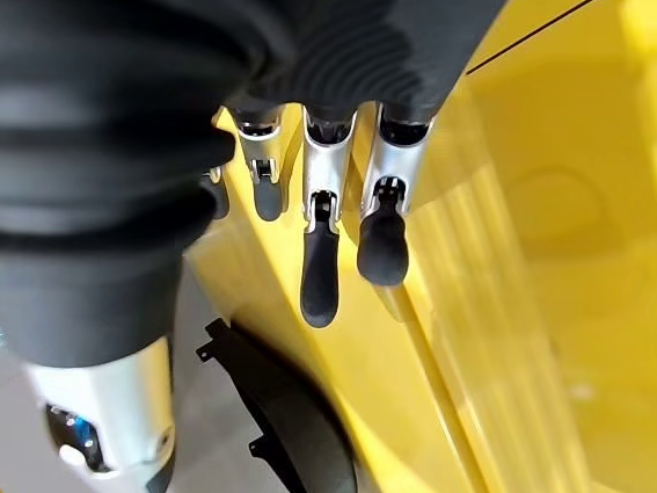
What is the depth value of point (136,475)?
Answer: 2.9 in
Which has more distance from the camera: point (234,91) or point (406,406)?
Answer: Point (406,406)
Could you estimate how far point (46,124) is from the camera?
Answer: 1.6 in
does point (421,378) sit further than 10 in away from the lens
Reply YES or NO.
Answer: NO
